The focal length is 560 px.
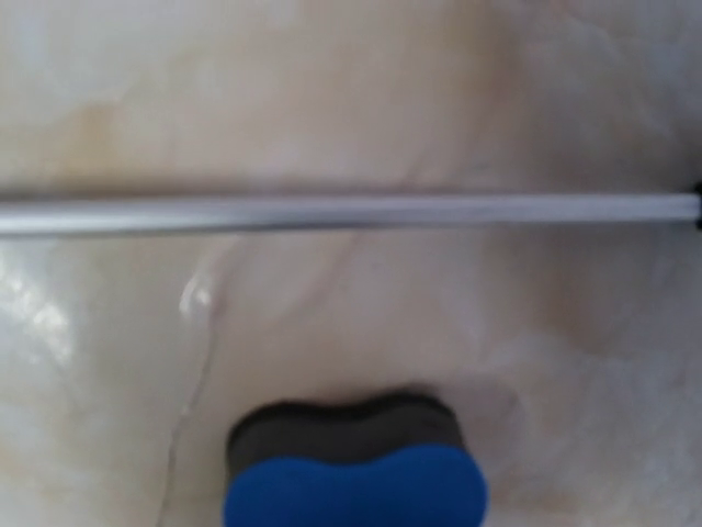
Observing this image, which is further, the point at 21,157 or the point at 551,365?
the point at 551,365

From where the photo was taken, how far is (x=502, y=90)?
0.271ft

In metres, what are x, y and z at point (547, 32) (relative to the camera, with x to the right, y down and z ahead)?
(0.032, -0.036, 0.082)

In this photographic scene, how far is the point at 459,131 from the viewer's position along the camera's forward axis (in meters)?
0.083

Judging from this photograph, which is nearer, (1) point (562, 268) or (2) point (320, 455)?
(2) point (320, 455)

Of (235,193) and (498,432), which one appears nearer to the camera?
(235,193)

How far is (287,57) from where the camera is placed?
0.075m

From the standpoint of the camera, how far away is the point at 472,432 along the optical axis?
98 mm

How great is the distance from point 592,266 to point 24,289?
3.66 inches

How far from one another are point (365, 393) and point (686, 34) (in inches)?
3.35

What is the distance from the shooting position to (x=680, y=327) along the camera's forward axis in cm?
10.4

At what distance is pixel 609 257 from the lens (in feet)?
0.312

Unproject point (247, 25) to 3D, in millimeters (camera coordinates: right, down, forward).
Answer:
(-13, -32, 72)

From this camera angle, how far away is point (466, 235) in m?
0.088

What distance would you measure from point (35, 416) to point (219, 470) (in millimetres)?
31

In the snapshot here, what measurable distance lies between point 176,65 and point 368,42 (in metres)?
0.027

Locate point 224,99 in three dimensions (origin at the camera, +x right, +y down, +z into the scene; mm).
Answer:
(-17, -23, 74)

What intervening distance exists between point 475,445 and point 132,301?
0.065 m

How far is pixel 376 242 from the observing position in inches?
3.33

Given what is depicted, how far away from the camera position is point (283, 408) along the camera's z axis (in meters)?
0.087

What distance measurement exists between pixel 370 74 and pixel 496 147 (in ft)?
0.076
